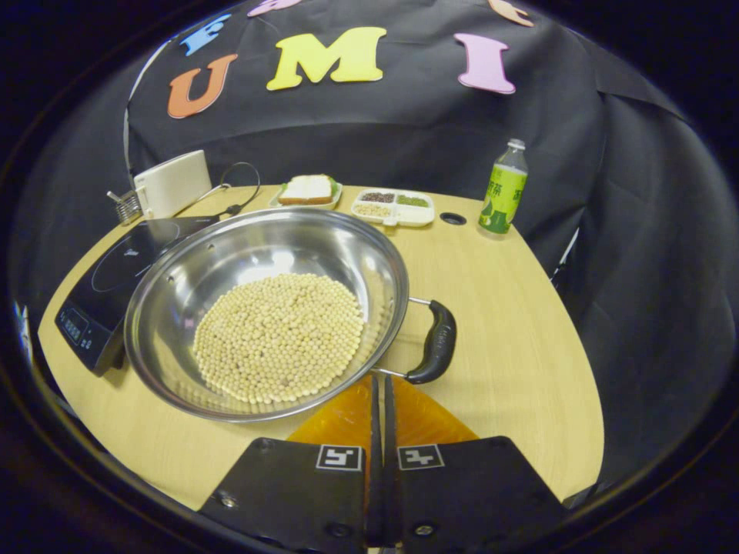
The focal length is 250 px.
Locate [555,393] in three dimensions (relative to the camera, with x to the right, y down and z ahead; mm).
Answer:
(190, 135, 173)

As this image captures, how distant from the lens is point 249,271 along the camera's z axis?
0.282 metres

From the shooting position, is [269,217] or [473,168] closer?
[269,217]

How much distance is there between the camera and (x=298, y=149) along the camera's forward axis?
650 mm

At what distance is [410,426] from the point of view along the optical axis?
85 mm

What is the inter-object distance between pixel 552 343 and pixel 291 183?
607mm

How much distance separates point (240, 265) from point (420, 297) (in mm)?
228

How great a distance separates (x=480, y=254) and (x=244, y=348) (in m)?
0.361

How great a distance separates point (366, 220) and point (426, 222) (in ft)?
0.353

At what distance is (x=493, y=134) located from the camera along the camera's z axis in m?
0.548

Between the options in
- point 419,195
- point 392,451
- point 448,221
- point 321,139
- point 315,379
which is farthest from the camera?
point 321,139

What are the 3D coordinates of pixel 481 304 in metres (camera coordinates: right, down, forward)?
(0.138, 0.038, 0.282)

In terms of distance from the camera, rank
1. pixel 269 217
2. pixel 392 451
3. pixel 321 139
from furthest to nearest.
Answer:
pixel 321 139
pixel 269 217
pixel 392 451

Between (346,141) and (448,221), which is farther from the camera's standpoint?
(346,141)

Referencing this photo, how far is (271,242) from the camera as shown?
11.51 inches

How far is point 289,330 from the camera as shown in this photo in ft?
0.738

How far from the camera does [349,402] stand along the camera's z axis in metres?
0.109

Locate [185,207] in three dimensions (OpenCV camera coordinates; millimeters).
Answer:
(-516, -224, 529)

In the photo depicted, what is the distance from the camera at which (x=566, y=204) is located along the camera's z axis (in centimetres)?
60.8

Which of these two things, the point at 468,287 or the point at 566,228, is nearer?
the point at 468,287

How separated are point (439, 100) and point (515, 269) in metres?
0.583

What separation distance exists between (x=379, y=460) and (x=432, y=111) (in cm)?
79.0

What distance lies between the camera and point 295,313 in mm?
240
